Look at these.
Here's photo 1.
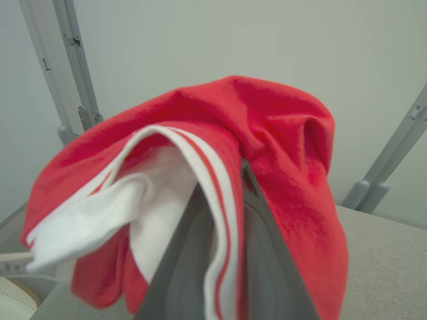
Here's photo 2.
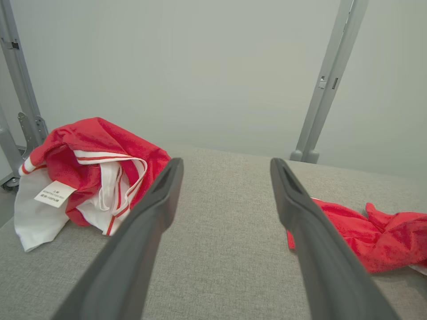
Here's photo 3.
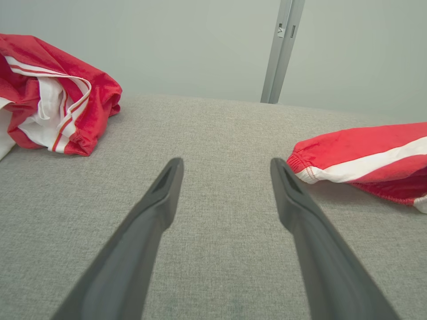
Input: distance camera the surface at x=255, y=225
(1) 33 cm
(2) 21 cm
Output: 2
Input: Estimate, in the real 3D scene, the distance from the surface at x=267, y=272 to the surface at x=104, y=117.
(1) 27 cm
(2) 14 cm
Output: 1
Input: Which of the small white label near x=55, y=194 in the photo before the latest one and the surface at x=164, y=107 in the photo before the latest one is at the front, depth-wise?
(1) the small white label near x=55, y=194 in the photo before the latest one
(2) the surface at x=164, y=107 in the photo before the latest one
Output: 1
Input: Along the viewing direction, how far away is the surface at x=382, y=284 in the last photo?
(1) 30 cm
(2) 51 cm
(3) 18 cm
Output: 3
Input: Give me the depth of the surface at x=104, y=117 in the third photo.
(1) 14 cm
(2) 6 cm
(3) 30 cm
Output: 3
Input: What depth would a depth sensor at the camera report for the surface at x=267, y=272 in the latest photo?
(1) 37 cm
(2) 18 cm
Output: 2
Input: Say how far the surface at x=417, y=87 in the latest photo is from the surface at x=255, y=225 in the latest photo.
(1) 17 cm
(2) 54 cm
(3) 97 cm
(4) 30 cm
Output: 3
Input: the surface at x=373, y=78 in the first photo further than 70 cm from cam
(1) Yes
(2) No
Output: 2
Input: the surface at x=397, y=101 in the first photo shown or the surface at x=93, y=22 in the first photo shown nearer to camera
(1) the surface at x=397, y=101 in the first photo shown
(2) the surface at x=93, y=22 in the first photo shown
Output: 1
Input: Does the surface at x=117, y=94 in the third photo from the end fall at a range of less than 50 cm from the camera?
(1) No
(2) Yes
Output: 1
